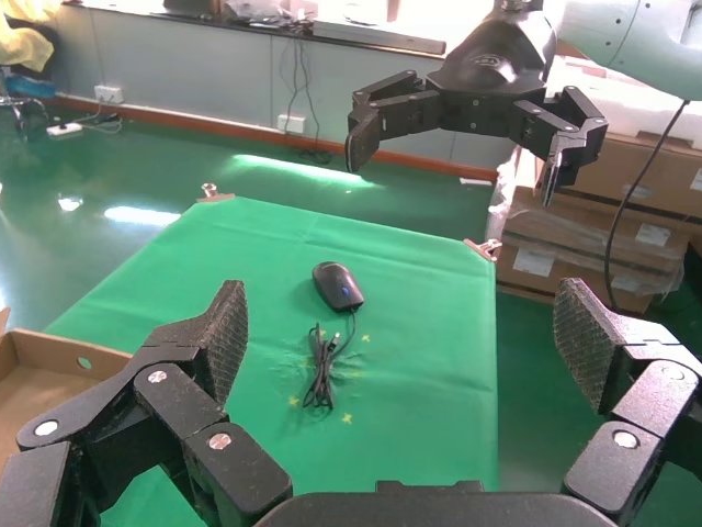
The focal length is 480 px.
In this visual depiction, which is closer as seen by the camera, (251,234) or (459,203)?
(251,234)

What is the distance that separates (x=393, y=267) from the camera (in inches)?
32.43

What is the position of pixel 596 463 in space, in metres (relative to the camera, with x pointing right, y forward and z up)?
(0.041, 0.077, -0.034)

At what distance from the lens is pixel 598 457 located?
0.257 ft

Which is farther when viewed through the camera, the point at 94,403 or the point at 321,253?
the point at 321,253

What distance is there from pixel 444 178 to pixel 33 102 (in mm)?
2664

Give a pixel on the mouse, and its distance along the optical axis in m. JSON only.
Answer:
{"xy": [339, 284], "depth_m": 0.725}

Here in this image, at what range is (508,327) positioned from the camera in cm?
183.8

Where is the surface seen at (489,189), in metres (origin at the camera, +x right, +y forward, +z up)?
(0.831, 2.820, 0.442)

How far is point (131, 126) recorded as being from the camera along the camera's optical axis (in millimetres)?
3241

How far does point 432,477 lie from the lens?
495 mm

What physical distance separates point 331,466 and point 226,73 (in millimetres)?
2969

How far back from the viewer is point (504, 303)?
1954 mm

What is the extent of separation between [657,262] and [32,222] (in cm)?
261.9

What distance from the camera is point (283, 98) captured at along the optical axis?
3010 millimetres

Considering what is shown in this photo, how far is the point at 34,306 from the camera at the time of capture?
5.665ft

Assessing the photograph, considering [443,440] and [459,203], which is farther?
[459,203]

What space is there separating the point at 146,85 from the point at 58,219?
1355mm
